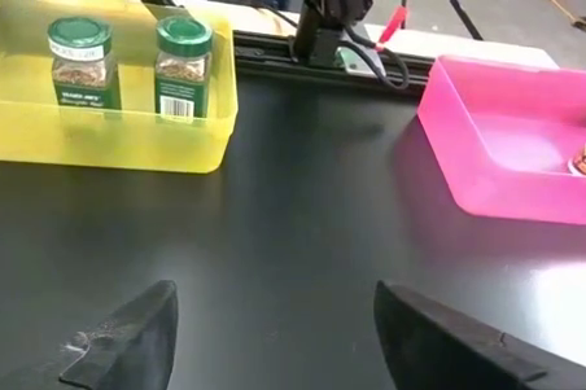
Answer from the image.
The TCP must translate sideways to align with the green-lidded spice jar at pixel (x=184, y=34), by 6 cm to the left.
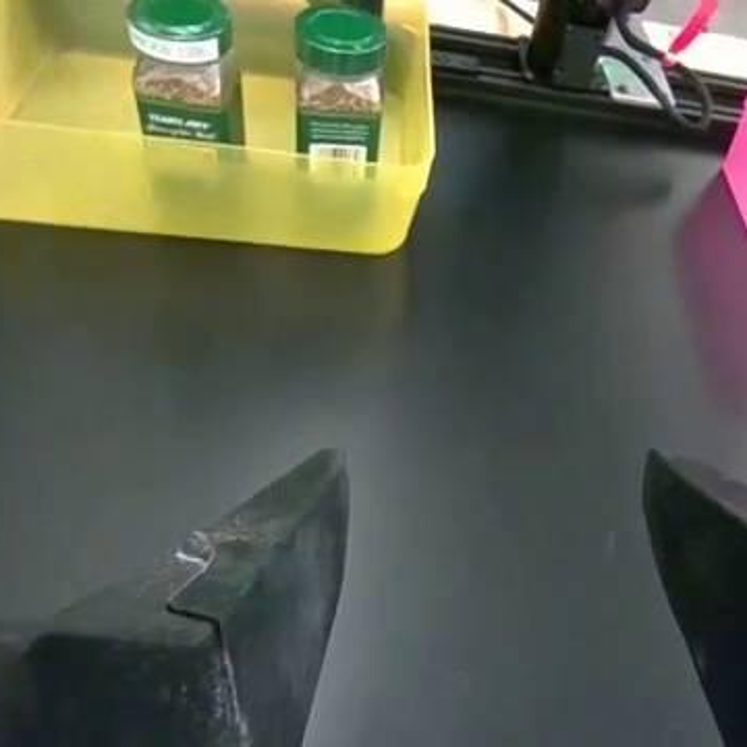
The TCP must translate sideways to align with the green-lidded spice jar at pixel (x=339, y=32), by 6 cm to the left.
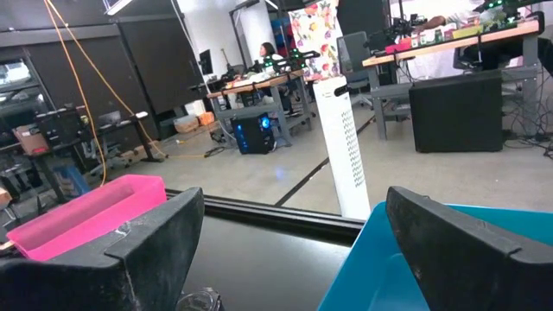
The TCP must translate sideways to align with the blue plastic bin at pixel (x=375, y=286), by 9 cm to the right.
